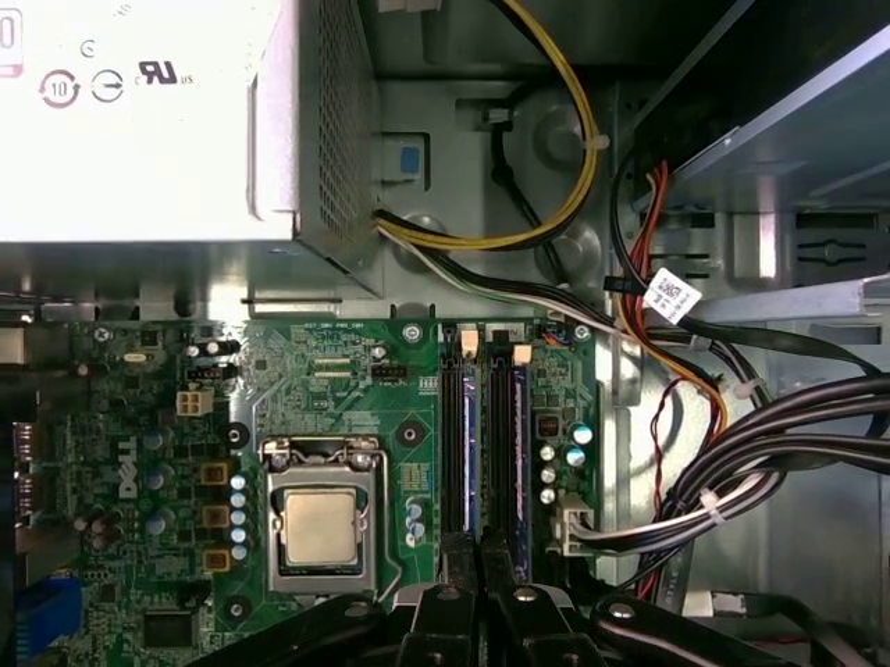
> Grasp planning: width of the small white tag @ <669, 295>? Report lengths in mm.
13 mm
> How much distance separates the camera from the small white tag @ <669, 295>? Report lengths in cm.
16 cm
